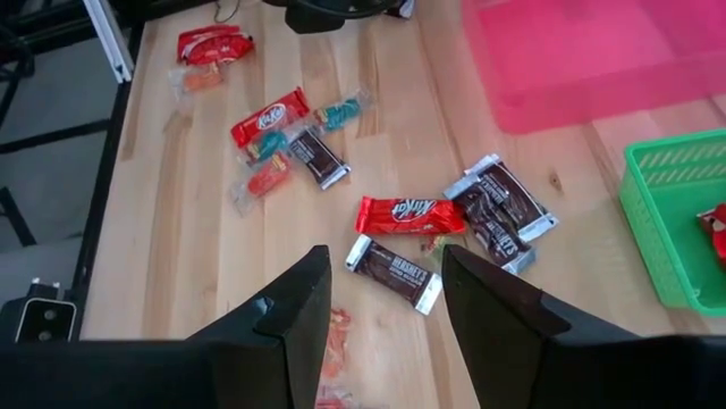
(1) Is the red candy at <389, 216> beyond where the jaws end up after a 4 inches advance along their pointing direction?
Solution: Yes
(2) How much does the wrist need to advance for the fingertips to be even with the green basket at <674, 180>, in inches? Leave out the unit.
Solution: 6.6
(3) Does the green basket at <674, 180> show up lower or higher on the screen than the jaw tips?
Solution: Higher
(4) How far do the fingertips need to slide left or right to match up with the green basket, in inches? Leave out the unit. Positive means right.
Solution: 8.8
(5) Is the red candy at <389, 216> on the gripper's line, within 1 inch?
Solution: No
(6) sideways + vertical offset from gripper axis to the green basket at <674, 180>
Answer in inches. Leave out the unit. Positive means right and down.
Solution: [8.8, 1.0]
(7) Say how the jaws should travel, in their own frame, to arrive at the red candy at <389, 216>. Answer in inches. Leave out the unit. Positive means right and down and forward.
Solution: [0.5, 2.6, 7.5]
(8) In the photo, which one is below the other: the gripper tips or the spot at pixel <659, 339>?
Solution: The spot at pixel <659, 339>
